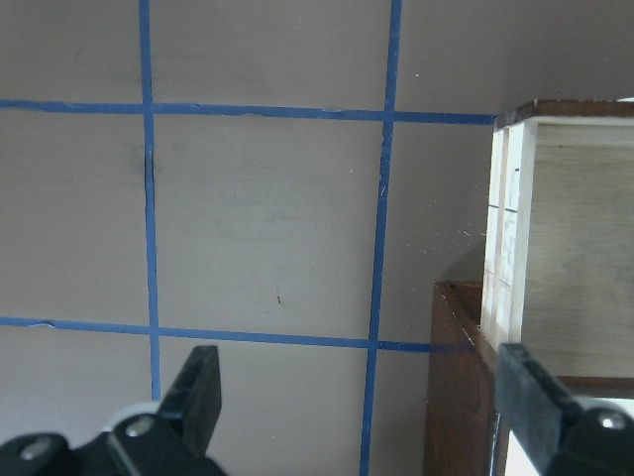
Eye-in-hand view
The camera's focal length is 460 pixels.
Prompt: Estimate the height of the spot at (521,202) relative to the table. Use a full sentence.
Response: The spot at (521,202) is 169 mm above the table.

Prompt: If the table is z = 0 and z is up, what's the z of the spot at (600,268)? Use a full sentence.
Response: The spot at (600,268) is 125 mm above the table.

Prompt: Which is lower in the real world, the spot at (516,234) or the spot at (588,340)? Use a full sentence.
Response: The one that's lower is the spot at (588,340).

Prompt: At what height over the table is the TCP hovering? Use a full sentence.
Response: The tool tip's height over the table is 315 mm.

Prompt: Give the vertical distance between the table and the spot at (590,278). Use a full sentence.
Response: Measured up from the table, the spot at (590,278) is at 125 mm.

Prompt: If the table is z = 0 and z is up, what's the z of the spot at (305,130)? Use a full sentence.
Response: The spot at (305,130) is 0 mm above the table.

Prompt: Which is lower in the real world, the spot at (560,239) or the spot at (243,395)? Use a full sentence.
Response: Of the spot at (560,239) and the spot at (243,395), the spot at (243,395) is lower.

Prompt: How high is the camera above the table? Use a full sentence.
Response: The lens's height over the table is 465 mm.

